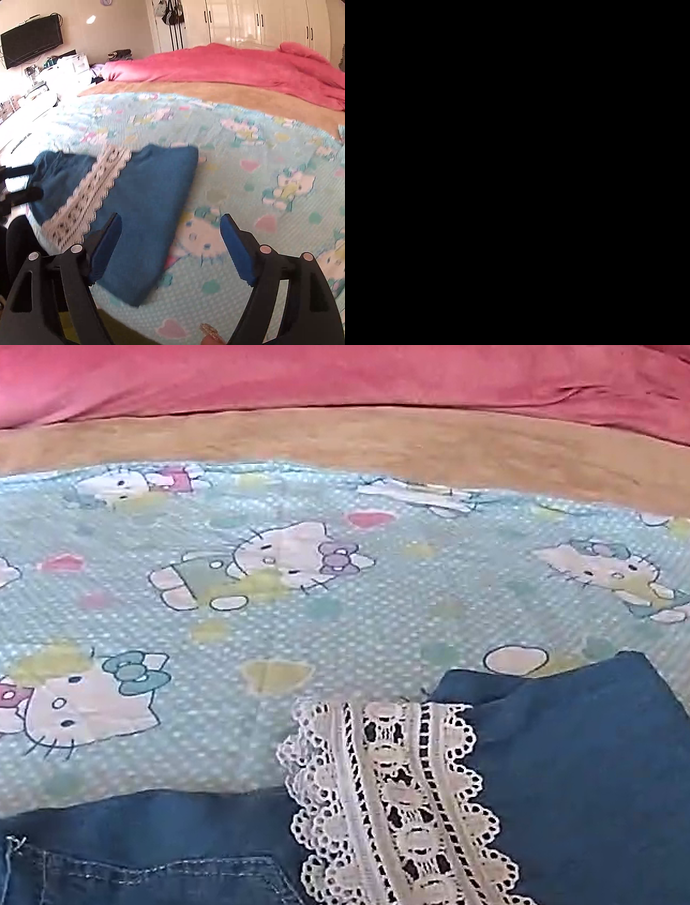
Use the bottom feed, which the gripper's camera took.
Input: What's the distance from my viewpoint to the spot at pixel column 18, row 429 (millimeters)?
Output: Looks like 696 mm.
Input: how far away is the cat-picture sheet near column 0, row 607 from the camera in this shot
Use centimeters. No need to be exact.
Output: Close to 37 cm.
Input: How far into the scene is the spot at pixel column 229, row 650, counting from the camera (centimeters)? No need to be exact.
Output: Approximately 34 cm.
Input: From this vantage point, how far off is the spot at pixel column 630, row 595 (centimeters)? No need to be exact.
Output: Close to 42 cm.
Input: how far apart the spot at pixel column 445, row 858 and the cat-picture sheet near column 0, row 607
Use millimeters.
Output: Around 310 mm, point to point.
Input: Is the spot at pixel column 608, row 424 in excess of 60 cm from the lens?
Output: Yes.
